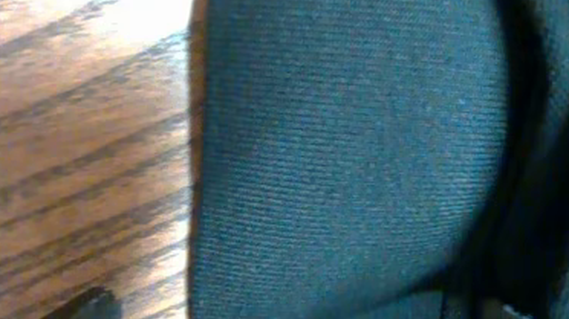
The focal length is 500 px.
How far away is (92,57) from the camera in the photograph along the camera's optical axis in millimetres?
93

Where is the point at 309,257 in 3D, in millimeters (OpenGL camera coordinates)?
(5, -18, -92)

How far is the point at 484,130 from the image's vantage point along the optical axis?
86 millimetres

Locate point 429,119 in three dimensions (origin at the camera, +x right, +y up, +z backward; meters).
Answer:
(0.025, 0.007, -0.086)

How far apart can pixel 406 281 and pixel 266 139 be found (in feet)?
0.127

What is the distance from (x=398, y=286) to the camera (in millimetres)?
97

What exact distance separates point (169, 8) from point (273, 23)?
2.2cm

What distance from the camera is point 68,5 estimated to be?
0.090 meters

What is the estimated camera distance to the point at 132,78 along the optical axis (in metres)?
0.095

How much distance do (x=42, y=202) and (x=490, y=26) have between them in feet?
0.288

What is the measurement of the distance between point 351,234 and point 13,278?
0.209ft

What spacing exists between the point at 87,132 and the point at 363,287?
6.0 cm

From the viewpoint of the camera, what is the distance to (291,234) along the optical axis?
9.1 cm

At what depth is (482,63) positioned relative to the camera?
0.085 m

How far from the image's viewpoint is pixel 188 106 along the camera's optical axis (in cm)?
9.8

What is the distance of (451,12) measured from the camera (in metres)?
0.085

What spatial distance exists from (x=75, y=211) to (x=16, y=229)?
11 mm

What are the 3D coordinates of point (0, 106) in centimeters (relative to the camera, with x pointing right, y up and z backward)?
(-5.1, 1.0, -9.1)
